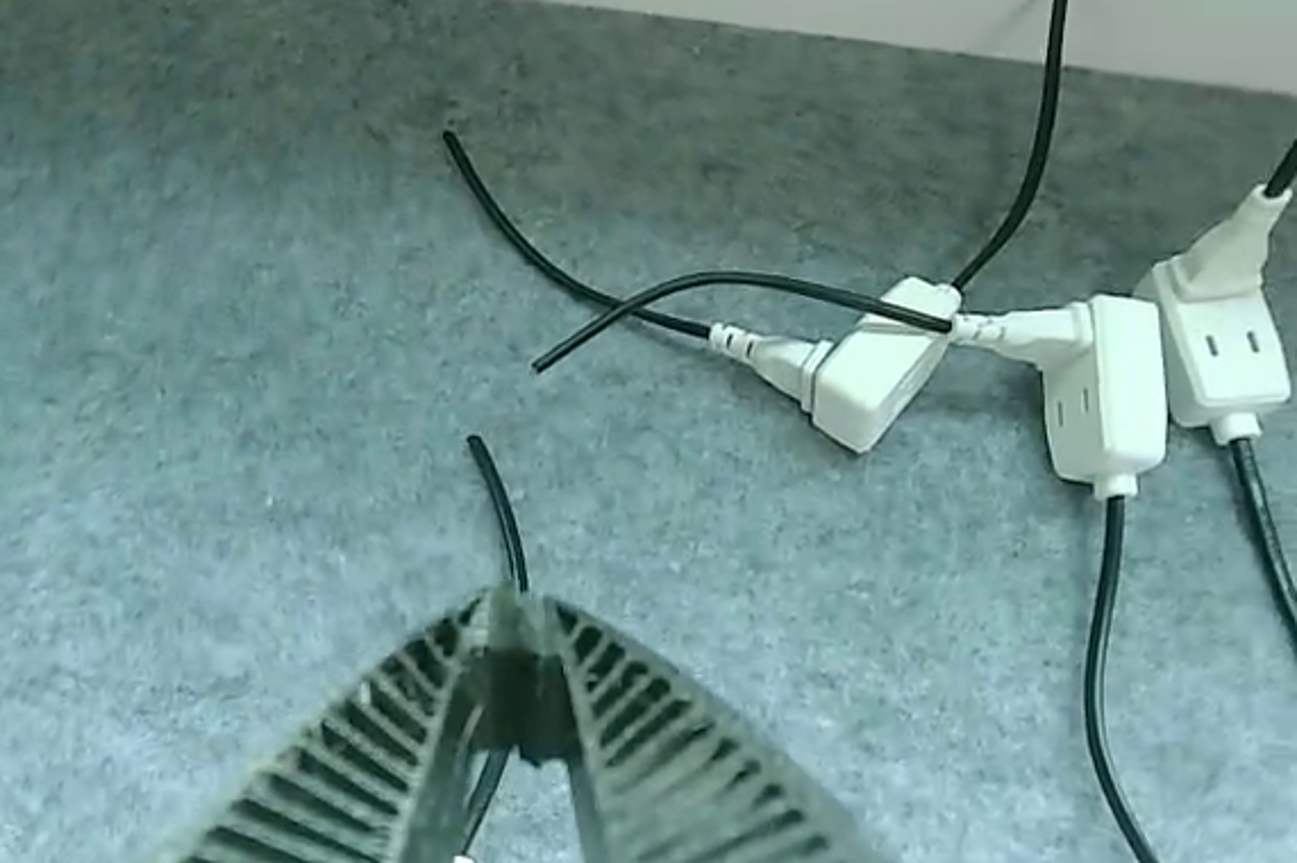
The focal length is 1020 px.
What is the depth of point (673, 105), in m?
0.380
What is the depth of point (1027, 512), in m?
0.300
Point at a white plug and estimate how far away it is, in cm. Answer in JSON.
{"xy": [1093, 350], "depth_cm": 29.0}
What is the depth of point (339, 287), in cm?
35.5
